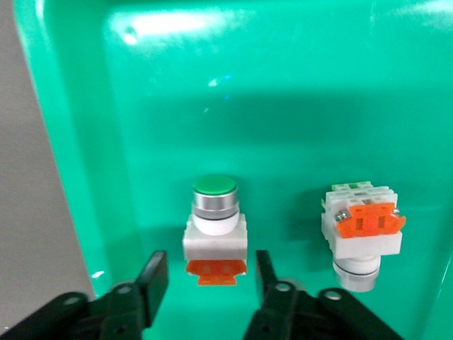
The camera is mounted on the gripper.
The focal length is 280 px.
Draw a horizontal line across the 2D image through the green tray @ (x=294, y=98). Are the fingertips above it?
No.

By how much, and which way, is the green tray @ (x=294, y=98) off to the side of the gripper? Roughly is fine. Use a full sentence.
The side-to-side move that centers the gripper on the green tray @ (x=294, y=98) is 5 centimeters right.

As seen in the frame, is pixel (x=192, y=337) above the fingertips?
No.

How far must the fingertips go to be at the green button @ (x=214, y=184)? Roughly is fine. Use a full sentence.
From the end effector fingertips to the green button @ (x=214, y=184) it is 6 centimeters.

